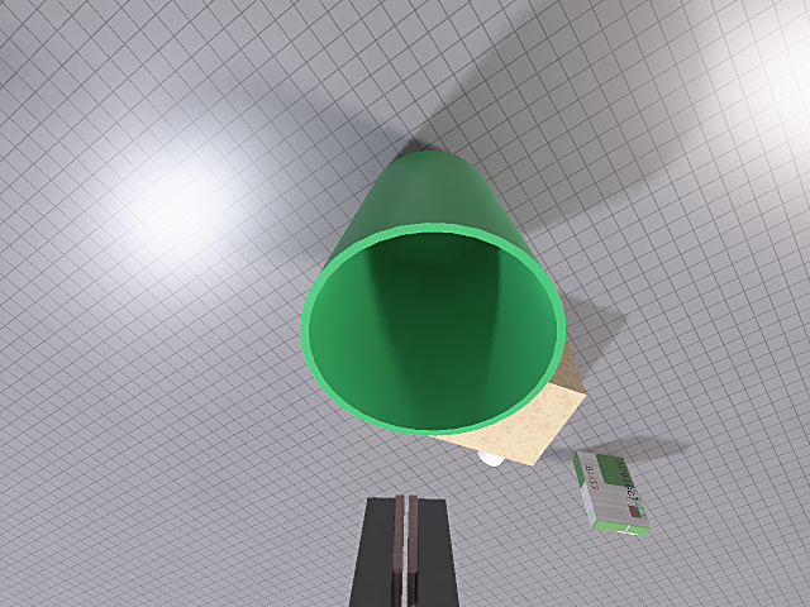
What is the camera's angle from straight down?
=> 33 deg
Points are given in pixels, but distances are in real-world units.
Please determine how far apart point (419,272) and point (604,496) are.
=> 0.190 m
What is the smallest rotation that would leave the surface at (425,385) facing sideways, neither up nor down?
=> 7 deg
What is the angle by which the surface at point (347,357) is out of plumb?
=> 7 deg
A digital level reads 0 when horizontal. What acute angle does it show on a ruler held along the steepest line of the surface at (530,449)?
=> 0 deg
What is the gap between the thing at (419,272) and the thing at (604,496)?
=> 0.163 m
